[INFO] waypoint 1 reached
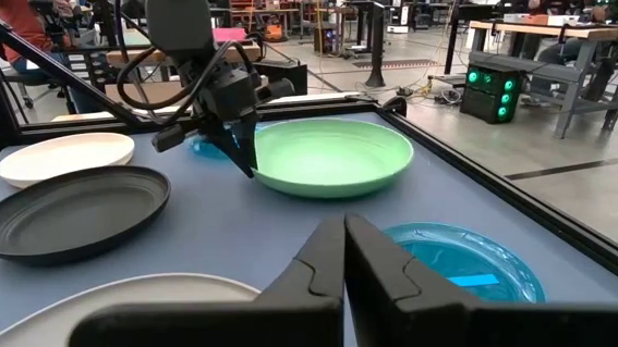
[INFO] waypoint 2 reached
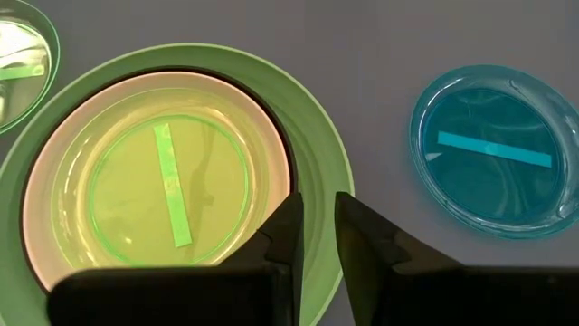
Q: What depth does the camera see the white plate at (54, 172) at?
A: 0.22 m.
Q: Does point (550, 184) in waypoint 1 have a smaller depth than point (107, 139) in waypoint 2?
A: No.
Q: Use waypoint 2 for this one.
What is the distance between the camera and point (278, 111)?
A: 0.26 m.
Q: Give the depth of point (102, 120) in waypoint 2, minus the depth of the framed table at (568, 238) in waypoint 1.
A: -0.14 m.
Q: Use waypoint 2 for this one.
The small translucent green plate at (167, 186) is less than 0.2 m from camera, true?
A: No.
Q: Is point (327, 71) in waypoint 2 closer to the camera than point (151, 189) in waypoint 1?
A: Yes.
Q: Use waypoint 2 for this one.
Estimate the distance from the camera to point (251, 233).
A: 0.22 m.
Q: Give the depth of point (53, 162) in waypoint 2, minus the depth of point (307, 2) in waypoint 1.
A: -4.76 m.
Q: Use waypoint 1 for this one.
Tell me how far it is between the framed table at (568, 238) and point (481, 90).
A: 3.62 m.
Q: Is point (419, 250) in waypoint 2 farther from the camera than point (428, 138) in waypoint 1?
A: No.
